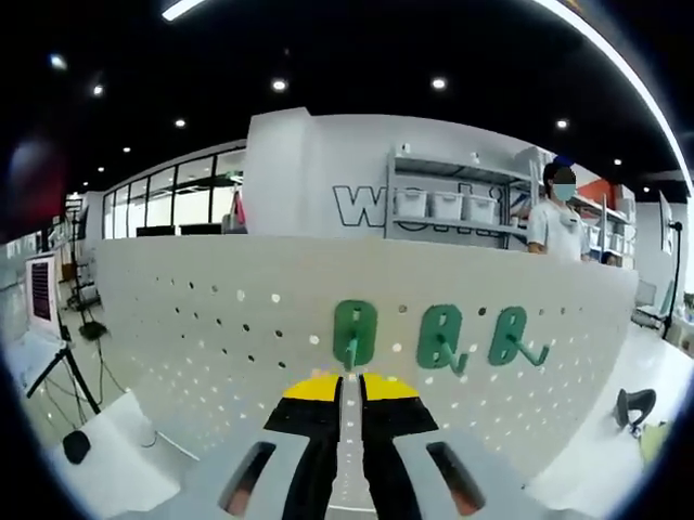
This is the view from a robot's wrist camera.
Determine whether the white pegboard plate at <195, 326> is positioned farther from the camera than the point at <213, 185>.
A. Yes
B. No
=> B. No
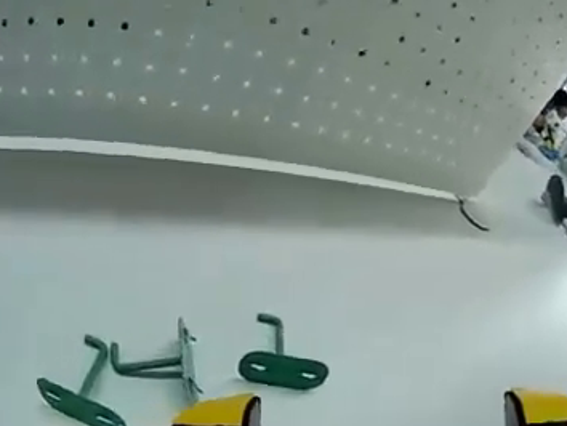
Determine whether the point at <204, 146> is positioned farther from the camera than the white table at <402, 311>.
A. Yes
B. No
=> A. Yes
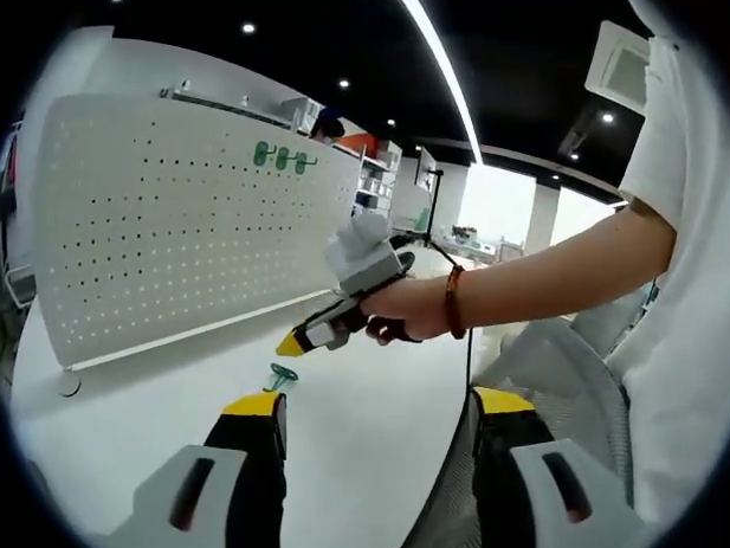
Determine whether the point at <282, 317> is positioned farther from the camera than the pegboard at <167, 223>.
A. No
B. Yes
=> B. Yes
